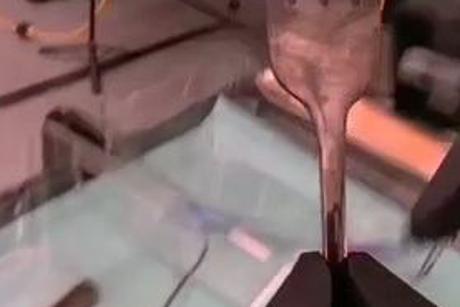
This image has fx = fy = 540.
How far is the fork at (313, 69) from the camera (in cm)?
12.0
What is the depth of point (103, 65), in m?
2.290
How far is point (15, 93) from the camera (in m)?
2.025
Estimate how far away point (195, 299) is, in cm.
39.7
